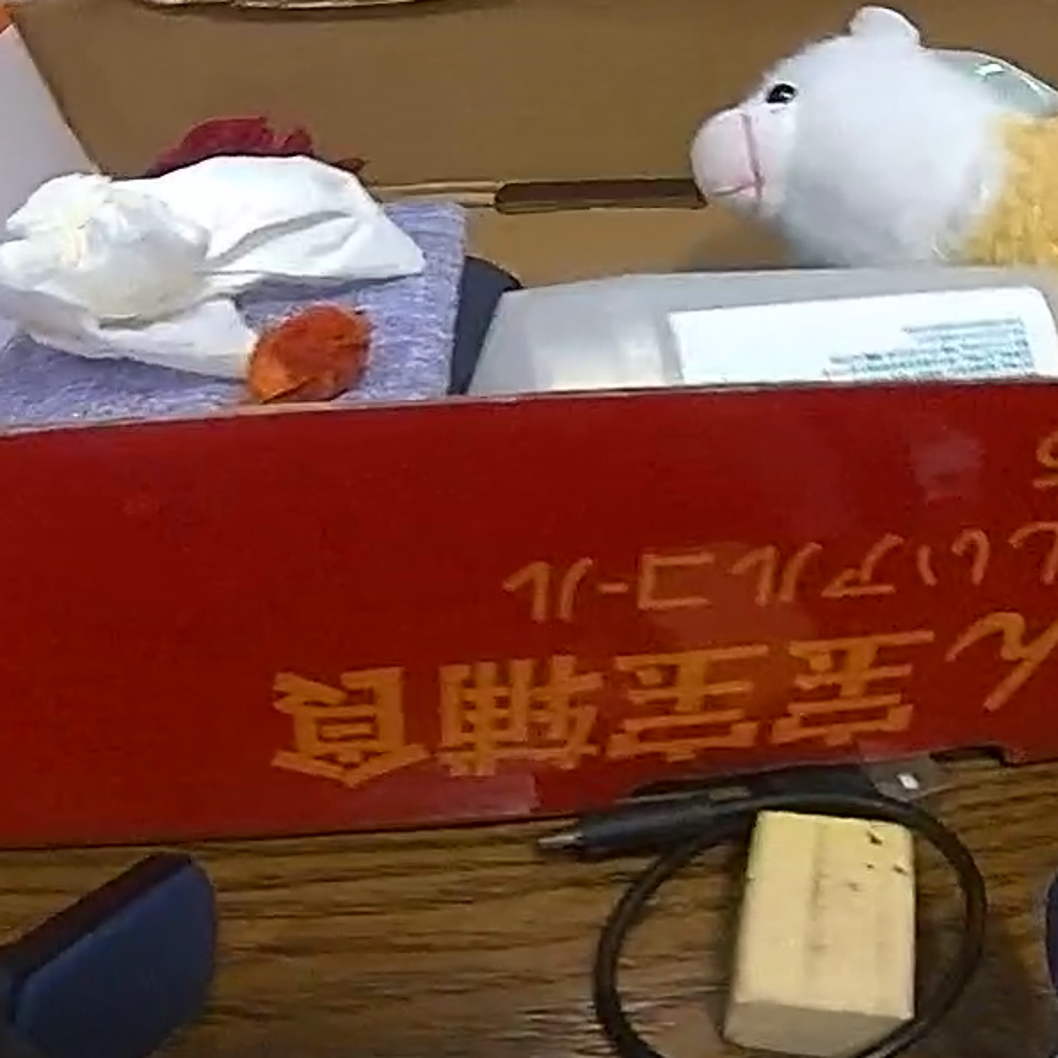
Pulling the plush toy toward the side edge of the photo it's closest to: left or right?
[A] left [B] right
[B] right
In a Cartesian frame with y pointing up over the image, would subtracting the y of the plush toy from the y of the wooden block at [825, 941] give a positive or negative number?
[A] positive [B] negative
[B] negative
If the plush toy and the wooden block at [825, 941] were lined up directly in front of the lens without changing how far each is from it, which would stay fully visible, the plush toy or the wooden block at [825, 941]?
[A] the plush toy [B] the wooden block
[B] the wooden block
Assuming the wooden block at [825, 941] and the plush toy were identical in real size, which would cover more pixels, the plush toy or the wooden block at [825, 941]?
[A] the plush toy [B] the wooden block
[B] the wooden block
